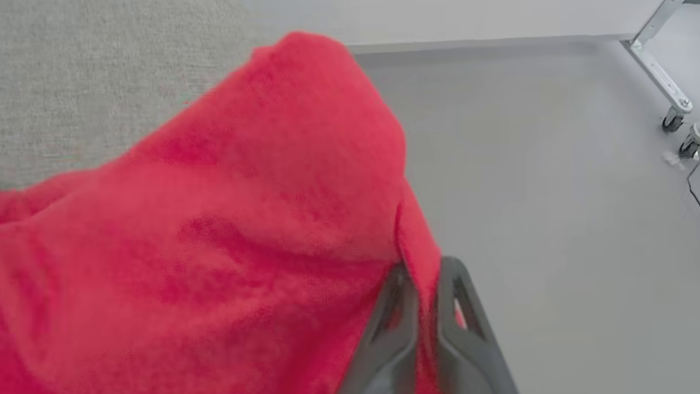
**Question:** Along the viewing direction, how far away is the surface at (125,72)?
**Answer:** 0.263 metres.

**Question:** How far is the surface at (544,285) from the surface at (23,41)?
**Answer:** 0.535 metres.

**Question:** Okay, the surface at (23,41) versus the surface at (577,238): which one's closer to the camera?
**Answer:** The surface at (23,41).

